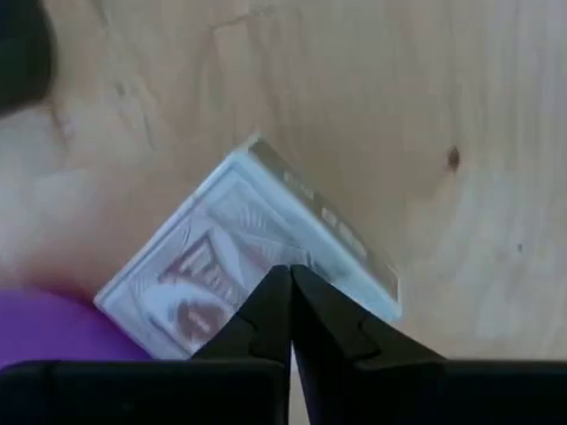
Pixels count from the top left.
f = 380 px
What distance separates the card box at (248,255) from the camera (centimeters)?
11.5 cm
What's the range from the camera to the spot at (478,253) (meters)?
0.116 m
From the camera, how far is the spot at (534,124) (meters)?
0.099 m
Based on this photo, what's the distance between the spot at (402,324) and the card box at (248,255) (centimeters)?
6.0 cm
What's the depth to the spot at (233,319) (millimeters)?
71 mm
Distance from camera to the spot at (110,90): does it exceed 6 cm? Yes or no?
Yes
